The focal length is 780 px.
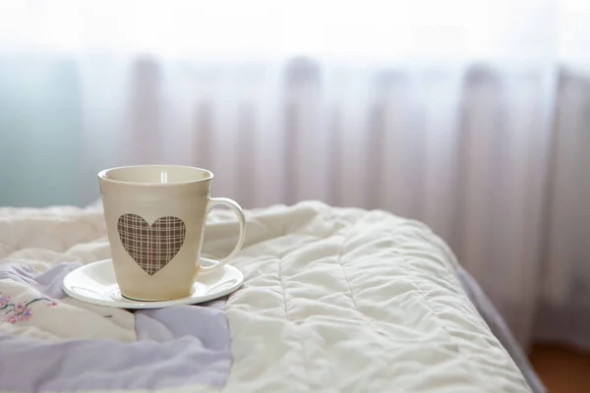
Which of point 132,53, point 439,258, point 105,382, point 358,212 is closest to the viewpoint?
point 105,382

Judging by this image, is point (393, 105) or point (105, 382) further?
point (393, 105)

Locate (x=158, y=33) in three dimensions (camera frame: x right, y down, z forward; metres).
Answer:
(-0.32, -0.38, 1.82)

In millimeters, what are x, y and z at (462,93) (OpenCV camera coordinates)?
(406, -249, 1889)

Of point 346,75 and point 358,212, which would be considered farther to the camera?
point 346,75

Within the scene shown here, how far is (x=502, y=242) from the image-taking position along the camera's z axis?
6.43 ft

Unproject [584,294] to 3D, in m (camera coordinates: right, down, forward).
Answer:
(0.75, 0.25, 2.01)

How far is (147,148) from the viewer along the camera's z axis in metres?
1.86

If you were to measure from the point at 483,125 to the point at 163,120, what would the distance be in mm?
771

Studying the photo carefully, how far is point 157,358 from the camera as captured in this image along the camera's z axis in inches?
24.4

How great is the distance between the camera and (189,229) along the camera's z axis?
75 centimetres

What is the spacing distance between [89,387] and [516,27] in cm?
154

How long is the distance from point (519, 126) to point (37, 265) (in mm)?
1338

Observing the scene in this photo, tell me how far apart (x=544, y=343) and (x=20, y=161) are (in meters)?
1.41

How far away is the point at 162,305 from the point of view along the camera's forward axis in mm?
718

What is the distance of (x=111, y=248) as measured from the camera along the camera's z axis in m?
0.76

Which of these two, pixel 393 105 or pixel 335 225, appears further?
pixel 393 105

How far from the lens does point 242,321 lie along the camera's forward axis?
0.68 meters

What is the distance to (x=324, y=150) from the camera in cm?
190

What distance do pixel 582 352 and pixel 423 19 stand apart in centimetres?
94

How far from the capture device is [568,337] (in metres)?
2.04

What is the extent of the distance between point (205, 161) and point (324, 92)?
0.33 meters

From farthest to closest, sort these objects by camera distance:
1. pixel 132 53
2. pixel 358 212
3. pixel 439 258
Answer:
1. pixel 132 53
2. pixel 358 212
3. pixel 439 258
